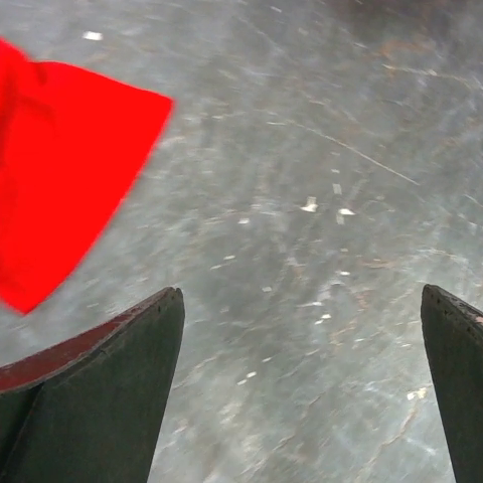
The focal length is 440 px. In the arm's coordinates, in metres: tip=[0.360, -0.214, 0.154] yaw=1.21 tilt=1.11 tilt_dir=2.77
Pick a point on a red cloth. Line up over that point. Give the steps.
Red cloth: at (13, 138)
Spot straight below the gripper: (300, 319)
Offset right in the image ≈ -0.190 m
Offset up in the image ≈ 0.118 m
Image right, in the arm's axes = (cos(yaw), sin(yaw)) = (cos(1.21), sin(1.21)) = (0.353, 0.936)
Image up, in the arm's axes = (-sin(yaw), cos(yaw)) = (-0.936, 0.353)
Move = offset right * image right + offset up * image up = -0.190 * (0.353, 0.936) + 0.118 * (-0.936, 0.353) = (-0.178, -0.136) m
Goal = tip + move = (0.360, -0.214) + (-0.178, -0.136) = (0.182, -0.350) m
Length of the move = sqrt((-0.178)^2 + (-0.136)^2) = 0.224 m
Lined up already (within 0.02 m)? 0.224 >= 0.02, so no
